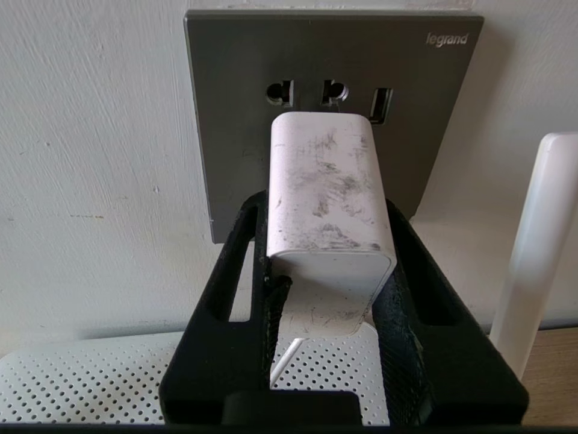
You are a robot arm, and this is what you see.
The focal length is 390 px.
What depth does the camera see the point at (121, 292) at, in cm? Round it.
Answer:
20 cm
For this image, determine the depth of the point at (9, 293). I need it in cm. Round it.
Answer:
19 cm
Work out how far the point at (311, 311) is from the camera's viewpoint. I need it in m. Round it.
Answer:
0.11 m
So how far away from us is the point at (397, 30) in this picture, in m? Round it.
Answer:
0.12 m
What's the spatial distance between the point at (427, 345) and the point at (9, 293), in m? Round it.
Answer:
0.20 m
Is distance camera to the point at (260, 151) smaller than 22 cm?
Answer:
yes
